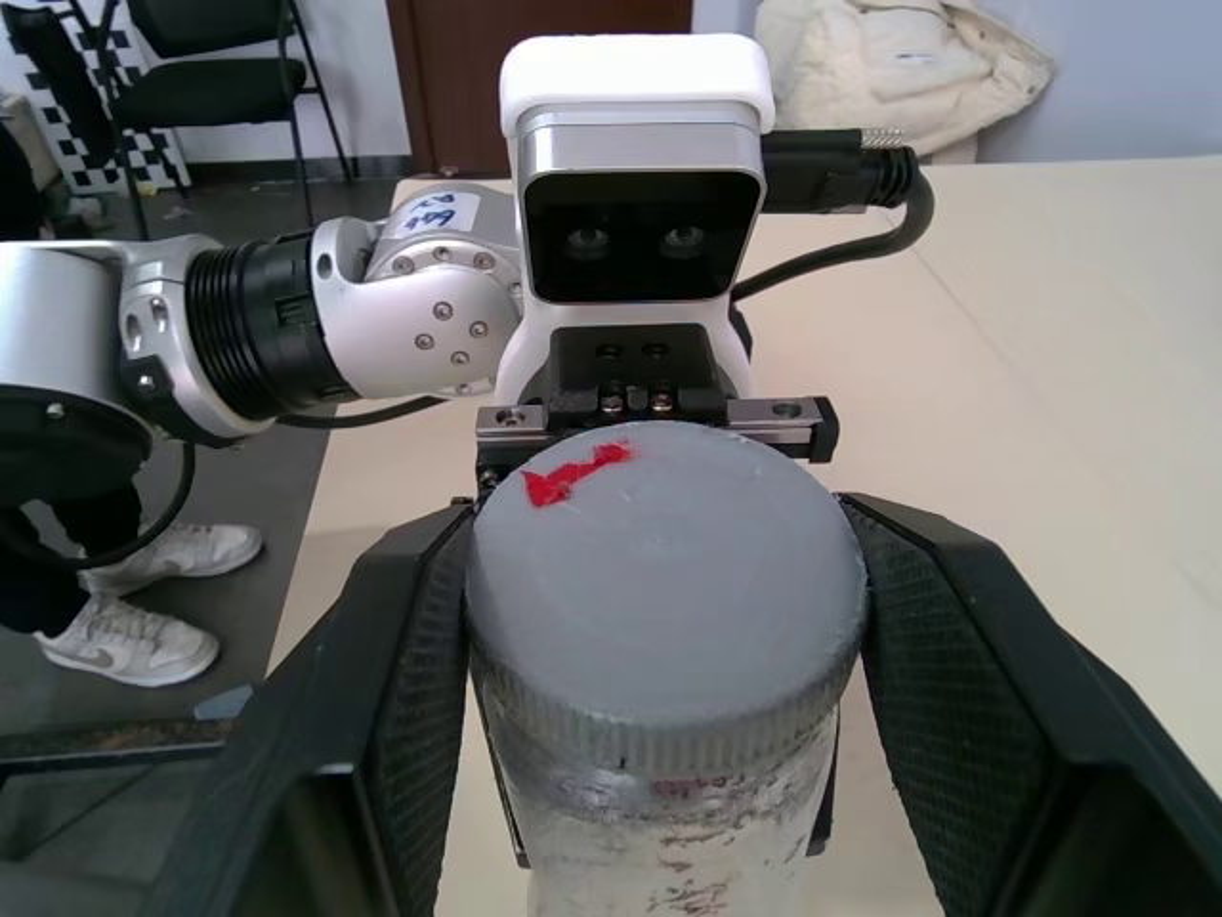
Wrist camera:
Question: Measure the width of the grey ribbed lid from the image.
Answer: 1.8 inches

